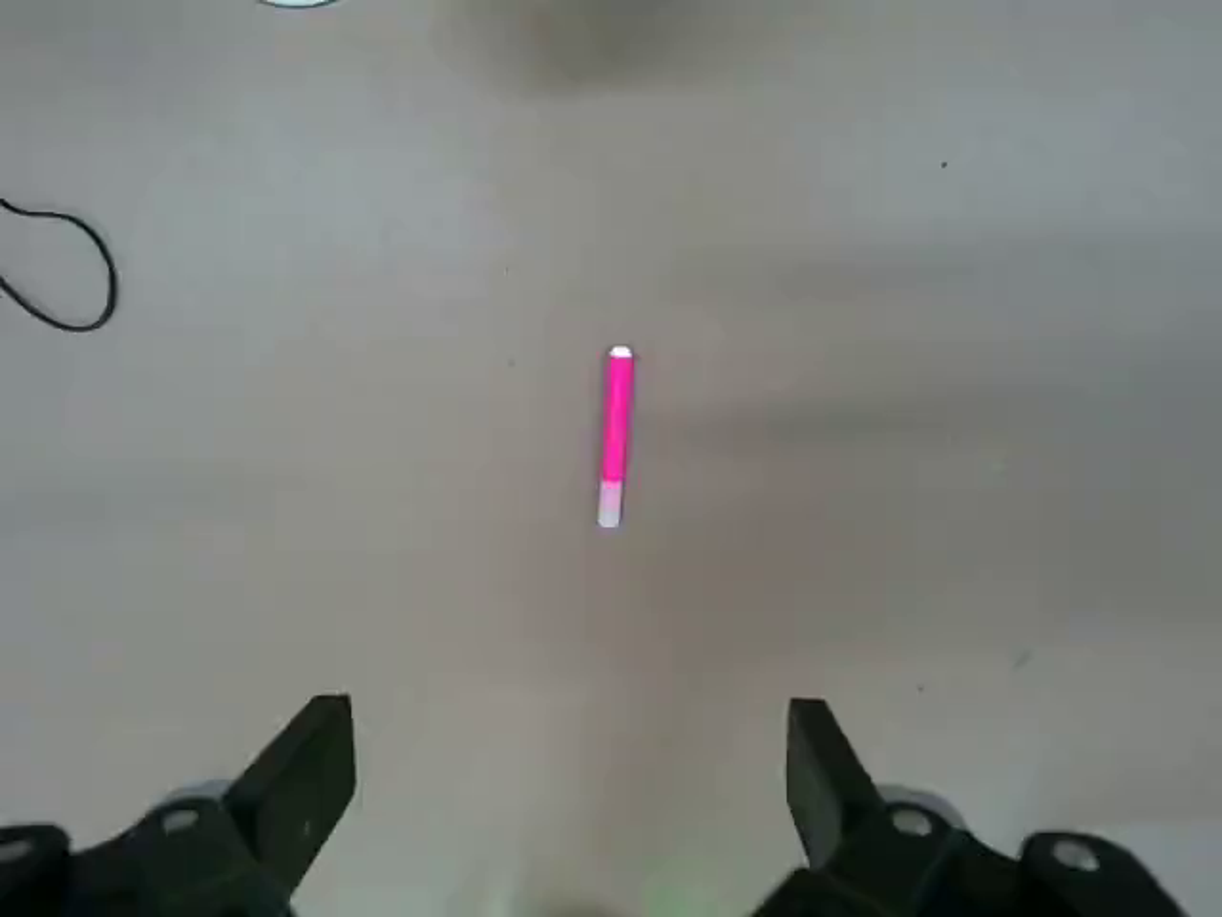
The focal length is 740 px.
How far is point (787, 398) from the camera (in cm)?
53.5
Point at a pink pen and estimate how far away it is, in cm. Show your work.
Pixel: (615, 434)
Edge pixels: (610, 528), (620, 347)
Apparent size = sqrt((620 - 610)^2 + (528 - 347)^2) = 181 px
Physical size: about 13.4 cm
Distance from the camera = focal length * physical size / apparent size = 740 * 13.4 / 181 = 54.8 cm
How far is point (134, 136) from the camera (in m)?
0.473
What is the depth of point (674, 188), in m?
0.491
